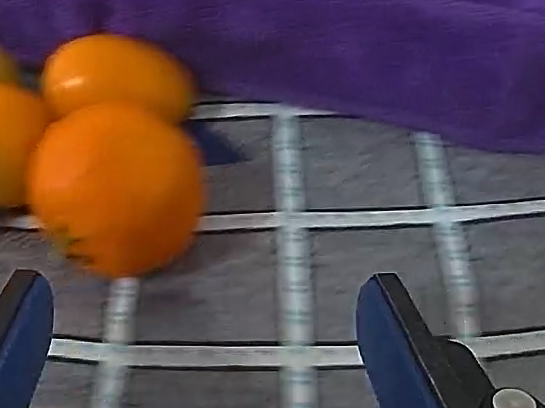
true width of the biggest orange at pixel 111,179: 42 millimetres
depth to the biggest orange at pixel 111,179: 132 millimetres
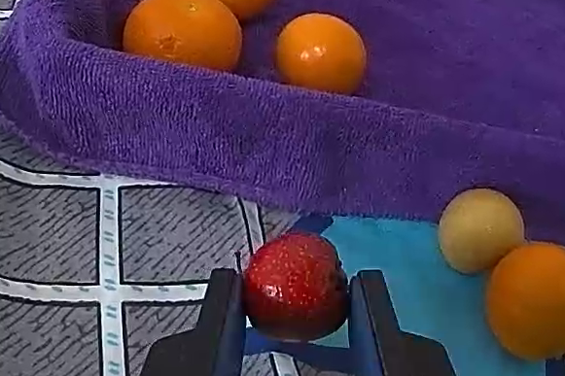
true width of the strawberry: 20 millimetres
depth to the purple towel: 290 millimetres
